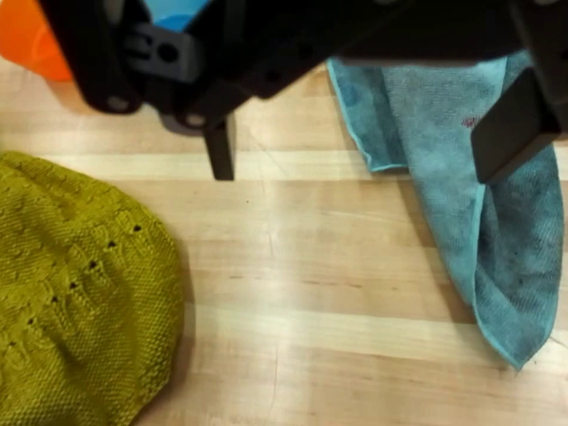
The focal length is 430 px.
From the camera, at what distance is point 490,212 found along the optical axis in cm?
27.0

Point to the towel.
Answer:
(436,160)

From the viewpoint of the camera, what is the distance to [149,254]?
293mm

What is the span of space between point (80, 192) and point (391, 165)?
0.229 m

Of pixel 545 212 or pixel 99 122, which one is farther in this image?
pixel 99 122

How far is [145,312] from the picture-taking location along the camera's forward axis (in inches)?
11.01

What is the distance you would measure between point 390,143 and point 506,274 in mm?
111

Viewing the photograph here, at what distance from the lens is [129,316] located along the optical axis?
0.283 meters

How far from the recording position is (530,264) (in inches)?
10.02

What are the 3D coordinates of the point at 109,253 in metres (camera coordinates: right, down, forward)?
(-0.119, 0.028, 0.290)

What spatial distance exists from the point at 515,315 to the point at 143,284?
226 mm

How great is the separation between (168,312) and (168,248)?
0.045 metres

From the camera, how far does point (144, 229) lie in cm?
30.0

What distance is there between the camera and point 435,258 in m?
0.285

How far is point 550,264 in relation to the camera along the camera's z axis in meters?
0.252

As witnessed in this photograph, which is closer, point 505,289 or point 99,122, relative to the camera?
point 505,289

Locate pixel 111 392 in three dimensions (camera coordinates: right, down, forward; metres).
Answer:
(-0.110, 0.115, 0.271)
